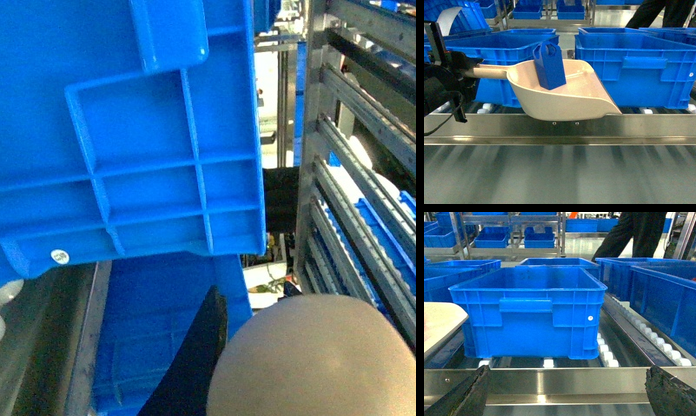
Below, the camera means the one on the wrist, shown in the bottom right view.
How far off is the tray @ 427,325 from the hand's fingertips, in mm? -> 352 millimeters.
